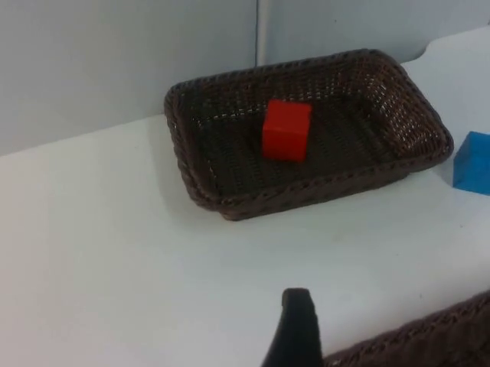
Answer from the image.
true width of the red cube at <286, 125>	2 inches
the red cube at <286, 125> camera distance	20 inches
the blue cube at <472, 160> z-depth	21 inches
